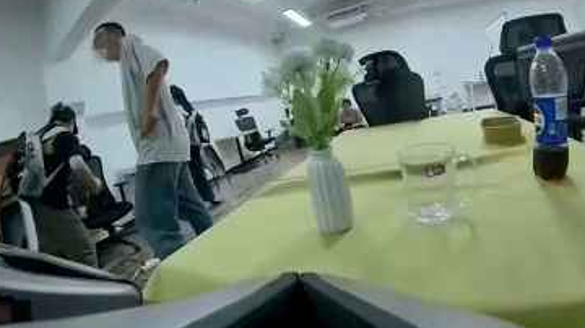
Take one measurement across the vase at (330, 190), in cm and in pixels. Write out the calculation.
Real size ≈ 5.6 cm
Edge pixels: (310, 194), (349, 187)
Size in pixels = √((349 - 310)² + (194 - 187)²) = 40 px
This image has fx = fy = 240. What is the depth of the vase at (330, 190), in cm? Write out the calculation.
Distance from the camera = focal length · real size / size in pixels = 240 · 5.6 / 40 = 33.6 cm
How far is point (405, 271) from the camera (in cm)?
23.7
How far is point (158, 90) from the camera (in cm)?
116.3
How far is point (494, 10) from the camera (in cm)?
390.4
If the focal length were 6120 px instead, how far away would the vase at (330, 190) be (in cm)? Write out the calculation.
Distance from the camera = focal length · real size / size in pixels = 6120 · 5.6 / 40 = 856.8 cm
